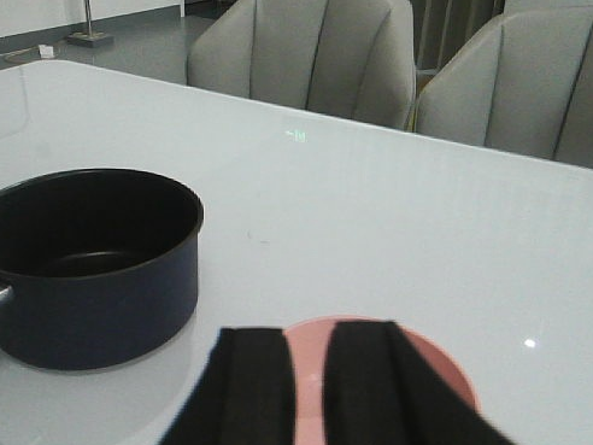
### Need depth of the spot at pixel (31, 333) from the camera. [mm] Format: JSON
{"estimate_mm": 407}

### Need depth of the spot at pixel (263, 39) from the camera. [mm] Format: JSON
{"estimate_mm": 1248}

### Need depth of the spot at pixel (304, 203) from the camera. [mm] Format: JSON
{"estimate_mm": 677}

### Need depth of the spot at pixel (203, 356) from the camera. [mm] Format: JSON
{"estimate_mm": 447}

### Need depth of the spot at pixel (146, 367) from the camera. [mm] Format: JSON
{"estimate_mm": 436}

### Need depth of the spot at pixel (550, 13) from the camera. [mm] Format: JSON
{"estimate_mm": 1078}

